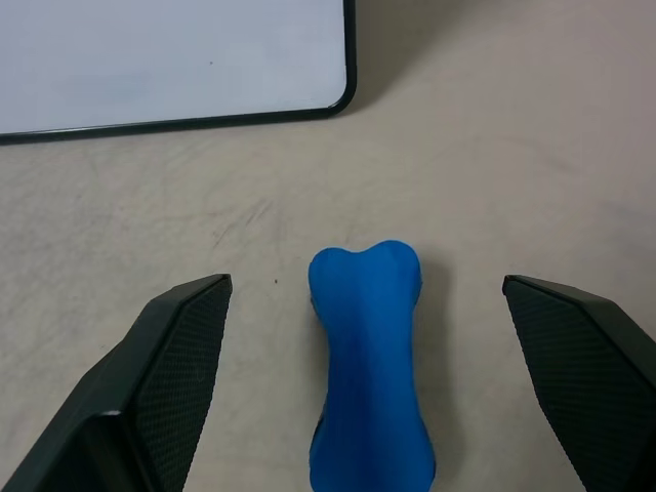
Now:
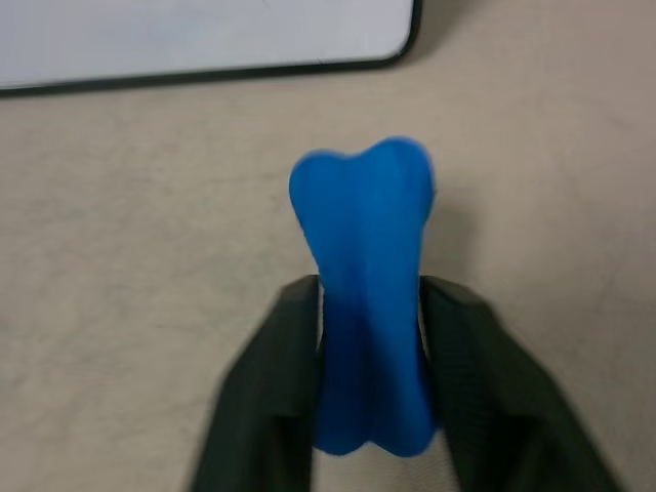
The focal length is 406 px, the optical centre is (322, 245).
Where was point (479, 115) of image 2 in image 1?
[414, 159]
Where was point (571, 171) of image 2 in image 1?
[499, 214]
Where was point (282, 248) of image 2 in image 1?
hidden
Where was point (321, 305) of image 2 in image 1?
on the gripper
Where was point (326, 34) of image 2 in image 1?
[269, 88]
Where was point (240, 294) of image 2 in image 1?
hidden
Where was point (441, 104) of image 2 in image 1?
[379, 148]
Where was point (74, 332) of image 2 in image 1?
[29, 350]
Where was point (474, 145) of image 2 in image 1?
[405, 187]
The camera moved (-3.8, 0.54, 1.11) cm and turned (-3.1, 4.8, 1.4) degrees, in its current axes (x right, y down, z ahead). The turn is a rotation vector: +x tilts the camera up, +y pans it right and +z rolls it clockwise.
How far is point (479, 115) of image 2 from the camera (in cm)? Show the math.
Match in image 1: (414, 159)
Lens distortion: small
Without the rotation = (414, 159) rotated by (3.1, -4.8, -1.4) degrees = (377, 135)
Shift in x = 377 - 479 = -102 px
Pixels from centre = 377 - 322 = 55 px
Depth = (focal length * move right - pixels from centre * move ahead) / shift = (406 * (-3.8) - 55 * 1.11) / (-102) = (-1542.8 - 61.05) / (-102) = -1603.85 / (-102) = 15.7 cm
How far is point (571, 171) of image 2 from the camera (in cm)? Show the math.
Match in image 1: (499, 214)
Lens distortion: small
Without the rotation = (499, 214) rotated by (3.1, -4.8, -1.4) degrees = (460, 189)
Shift in x = 460 - 571 = -111 px
Pixels from centre = 460 - 322 = 138 px
Depth = (focal length * move right - pixels from centre * move ahead) / shift = (406 * (-3.8) - 138 * 1.11) / (-111) = (-1542.8 - 153.18) / (-111) = -1695.98 / (-111) = 15.3 cm
